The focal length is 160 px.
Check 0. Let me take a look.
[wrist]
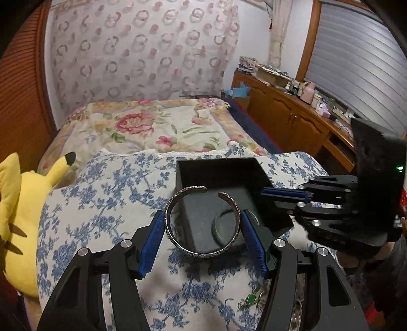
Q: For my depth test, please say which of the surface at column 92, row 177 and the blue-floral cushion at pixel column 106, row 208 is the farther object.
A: The surface at column 92, row 177 is the more distant one.
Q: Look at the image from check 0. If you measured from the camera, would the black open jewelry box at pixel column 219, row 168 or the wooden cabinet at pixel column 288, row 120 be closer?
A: the black open jewelry box
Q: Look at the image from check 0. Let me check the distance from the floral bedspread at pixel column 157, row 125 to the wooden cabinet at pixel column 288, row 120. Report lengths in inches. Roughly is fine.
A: About 47 inches, straight-line.
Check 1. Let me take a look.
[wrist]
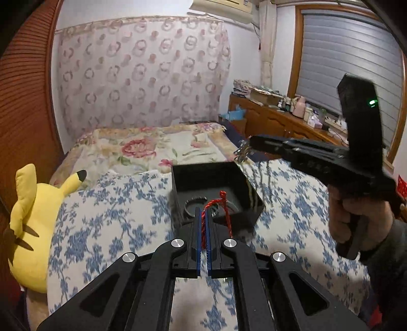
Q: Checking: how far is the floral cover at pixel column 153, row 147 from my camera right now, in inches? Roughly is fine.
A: Close to 41 inches.
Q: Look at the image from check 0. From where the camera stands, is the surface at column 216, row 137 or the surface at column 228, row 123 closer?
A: It looks like the surface at column 216, row 137 is nearer.
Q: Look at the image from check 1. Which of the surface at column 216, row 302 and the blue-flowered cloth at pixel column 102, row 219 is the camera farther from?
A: The blue-flowered cloth at pixel column 102, row 219, by depth.
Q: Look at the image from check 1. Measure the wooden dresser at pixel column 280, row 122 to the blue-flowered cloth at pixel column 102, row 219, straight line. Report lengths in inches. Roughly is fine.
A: About 65 inches.
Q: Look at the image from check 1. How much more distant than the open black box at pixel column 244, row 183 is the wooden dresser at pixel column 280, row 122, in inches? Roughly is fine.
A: The gap is 45 inches.
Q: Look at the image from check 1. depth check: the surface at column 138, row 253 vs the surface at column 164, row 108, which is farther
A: The surface at column 164, row 108, it's more distant.
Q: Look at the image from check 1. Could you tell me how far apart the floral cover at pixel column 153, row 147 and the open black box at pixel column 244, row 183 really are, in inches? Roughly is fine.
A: Estimated: 35 inches.
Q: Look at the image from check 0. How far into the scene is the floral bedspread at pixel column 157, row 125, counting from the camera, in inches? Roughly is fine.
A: Approximately 36 inches.
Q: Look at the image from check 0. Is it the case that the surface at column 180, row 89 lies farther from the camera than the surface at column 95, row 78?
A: Yes
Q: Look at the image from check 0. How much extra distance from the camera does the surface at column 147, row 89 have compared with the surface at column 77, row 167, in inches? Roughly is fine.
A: Just about 43 inches.
